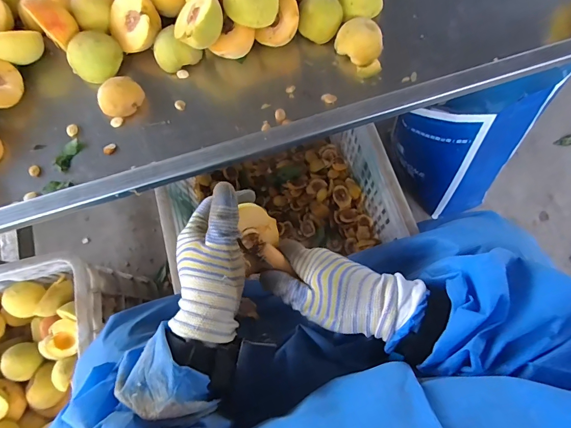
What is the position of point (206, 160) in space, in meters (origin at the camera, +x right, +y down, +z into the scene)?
(-0.081, -0.055, 0.365)

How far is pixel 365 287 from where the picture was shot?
1.061ft

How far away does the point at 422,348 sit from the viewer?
1.008 feet

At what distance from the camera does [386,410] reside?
0.242 meters

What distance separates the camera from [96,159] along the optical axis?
1.419 ft

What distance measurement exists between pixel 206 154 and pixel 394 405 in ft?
0.923

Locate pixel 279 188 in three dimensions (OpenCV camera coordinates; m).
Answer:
(-0.012, -0.054, 0.741)

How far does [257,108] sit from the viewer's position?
1.443 feet

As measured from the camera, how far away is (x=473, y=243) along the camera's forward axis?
1.170 ft

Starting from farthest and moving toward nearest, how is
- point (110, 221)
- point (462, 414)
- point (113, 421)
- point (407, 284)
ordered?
point (110, 221) > point (407, 284) > point (113, 421) > point (462, 414)

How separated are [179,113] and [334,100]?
0.196m

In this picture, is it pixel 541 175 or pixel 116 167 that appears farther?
pixel 541 175

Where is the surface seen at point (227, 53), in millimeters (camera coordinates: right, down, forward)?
(-73, -202, 439)

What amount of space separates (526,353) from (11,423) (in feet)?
2.263

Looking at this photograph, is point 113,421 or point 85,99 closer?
point 113,421

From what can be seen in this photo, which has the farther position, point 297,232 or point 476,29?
point 297,232

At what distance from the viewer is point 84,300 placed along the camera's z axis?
0.501 m

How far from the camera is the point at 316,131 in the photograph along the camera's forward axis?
0.380 metres

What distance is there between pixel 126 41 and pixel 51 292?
0.383m

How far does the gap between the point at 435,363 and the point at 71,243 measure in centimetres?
79.7

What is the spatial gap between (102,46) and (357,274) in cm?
40.9

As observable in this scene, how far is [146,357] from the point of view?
292 millimetres

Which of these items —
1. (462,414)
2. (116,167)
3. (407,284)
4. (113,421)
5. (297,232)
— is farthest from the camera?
(297,232)
